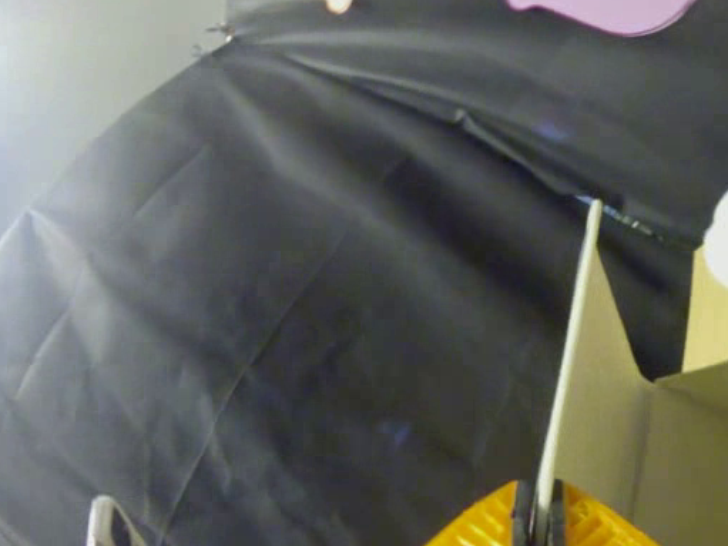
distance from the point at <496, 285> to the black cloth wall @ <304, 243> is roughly 33 cm
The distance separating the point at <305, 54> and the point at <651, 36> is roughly 77 cm.
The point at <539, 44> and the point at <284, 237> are 60 cm apart.
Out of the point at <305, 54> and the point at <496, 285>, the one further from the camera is the point at <305, 54>.
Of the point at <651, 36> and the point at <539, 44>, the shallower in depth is the point at <651, 36>.
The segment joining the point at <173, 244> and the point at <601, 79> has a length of 81 cm.
